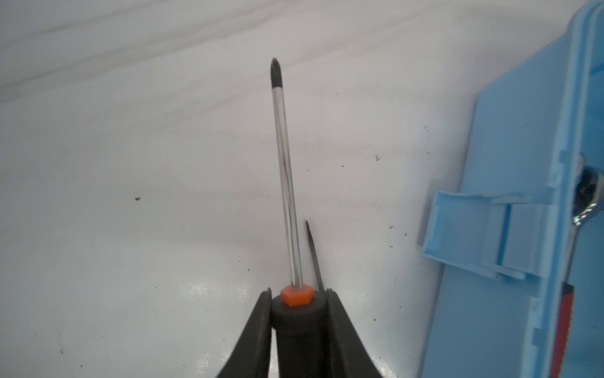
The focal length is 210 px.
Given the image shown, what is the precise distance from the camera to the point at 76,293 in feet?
0.488

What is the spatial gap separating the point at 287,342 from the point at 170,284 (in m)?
0.116

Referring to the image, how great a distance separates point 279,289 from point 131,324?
0.344 ft

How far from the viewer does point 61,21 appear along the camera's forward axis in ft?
0.556

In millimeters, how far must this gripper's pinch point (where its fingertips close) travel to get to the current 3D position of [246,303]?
76

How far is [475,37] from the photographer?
0.189 metres

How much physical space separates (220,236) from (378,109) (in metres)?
0.158

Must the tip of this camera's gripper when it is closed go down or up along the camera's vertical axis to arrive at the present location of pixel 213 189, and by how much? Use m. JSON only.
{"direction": "up", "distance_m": 0.047}

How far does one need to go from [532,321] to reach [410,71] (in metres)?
0.171

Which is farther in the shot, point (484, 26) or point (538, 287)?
point (484, 26)

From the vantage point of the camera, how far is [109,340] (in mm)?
146

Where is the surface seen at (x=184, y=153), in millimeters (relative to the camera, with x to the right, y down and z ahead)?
(-89, -22, 164)

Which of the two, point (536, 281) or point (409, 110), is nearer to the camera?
point (536, 281)

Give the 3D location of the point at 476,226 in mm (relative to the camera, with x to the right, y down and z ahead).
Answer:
(111, 25, 133)

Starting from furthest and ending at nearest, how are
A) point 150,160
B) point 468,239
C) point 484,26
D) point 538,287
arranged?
point 484,26 → point 150,160 → point 468,239 → point 538,287

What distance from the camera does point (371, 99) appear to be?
177 mm

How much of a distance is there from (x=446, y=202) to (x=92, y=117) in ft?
0.909

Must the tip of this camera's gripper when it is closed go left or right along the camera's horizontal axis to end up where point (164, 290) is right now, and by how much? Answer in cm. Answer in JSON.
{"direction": "left", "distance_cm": 9.6}

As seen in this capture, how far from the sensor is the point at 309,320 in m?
0.077

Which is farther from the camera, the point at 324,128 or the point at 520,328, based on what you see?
the point at 324,128

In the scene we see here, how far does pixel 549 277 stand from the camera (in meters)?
0.095

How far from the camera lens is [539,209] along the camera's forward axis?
0.101 metres

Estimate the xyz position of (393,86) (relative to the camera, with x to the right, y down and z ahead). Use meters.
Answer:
(0.079, -0.077, 0.179)

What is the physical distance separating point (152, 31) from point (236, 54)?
71mm

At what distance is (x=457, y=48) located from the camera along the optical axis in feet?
0.611

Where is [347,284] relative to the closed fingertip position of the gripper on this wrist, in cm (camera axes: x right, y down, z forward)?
(3.7, 2.0, 6.5)

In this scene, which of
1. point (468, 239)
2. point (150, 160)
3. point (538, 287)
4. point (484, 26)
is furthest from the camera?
point (484, 26)
